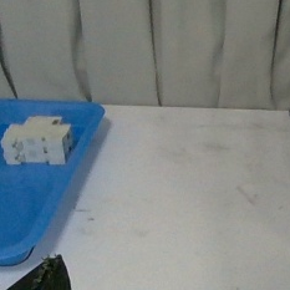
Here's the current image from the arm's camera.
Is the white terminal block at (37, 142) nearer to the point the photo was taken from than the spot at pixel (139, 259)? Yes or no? No.
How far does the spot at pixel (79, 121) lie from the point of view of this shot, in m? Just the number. 0.731
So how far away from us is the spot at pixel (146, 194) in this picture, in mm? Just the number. 585
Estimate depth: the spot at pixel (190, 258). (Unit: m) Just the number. 0.487
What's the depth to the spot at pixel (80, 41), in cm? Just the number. 75.0
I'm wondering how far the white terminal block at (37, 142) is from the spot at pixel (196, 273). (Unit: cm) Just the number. 28.2
